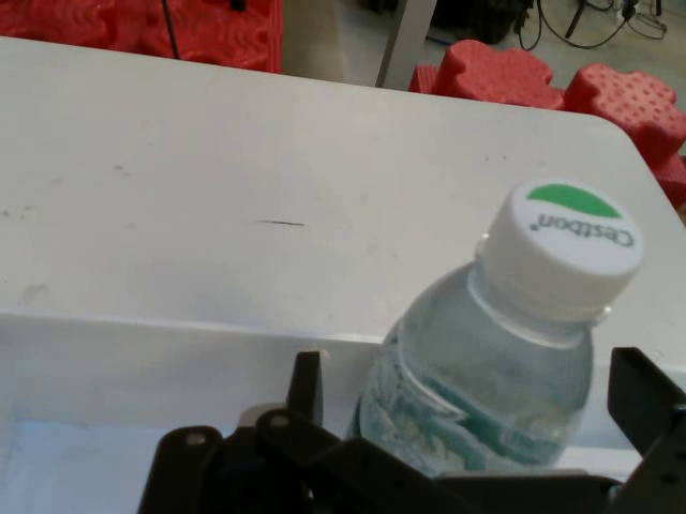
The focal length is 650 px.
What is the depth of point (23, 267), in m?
0.341
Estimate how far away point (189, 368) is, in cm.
25.7
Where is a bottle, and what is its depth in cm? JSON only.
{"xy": [479, 380], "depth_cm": 16.3}
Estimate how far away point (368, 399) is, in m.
0.200
